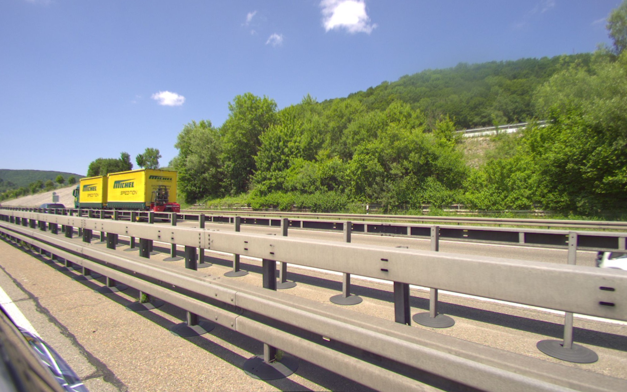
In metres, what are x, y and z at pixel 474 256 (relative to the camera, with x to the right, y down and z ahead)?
(4.59, 1.67, 9.04)

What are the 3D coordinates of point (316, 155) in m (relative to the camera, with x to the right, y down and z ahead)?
(0.84, -3.89, 33.34)

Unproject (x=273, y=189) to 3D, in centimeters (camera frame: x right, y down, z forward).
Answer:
(-352, -49, 3244)

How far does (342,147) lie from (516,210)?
57.2ft

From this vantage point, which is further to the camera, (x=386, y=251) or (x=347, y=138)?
(x=347, y=138)

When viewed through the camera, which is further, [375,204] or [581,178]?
[375,204]

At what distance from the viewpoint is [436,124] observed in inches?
1324

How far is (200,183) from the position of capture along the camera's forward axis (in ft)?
138

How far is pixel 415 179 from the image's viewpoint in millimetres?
22710

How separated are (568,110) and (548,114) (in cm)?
284

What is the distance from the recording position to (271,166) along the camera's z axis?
1349 inches

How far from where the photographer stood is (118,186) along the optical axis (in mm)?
28140

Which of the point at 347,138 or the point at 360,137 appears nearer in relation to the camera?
the point at 360,137

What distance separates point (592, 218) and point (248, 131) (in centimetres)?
2991

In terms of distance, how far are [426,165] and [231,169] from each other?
22555 mm

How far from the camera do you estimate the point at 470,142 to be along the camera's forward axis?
106 feet

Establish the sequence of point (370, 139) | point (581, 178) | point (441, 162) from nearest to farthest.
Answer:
point (581, 178) < point (441, 162) < point (370, 139)

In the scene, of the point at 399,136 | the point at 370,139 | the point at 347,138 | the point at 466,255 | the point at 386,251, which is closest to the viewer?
the point at 466,255

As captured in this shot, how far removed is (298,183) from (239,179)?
32.2 feet

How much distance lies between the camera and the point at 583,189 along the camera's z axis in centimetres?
1790

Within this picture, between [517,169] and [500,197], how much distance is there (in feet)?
6.37

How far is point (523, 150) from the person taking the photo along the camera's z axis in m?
22.7

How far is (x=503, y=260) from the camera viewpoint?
8.29 meters
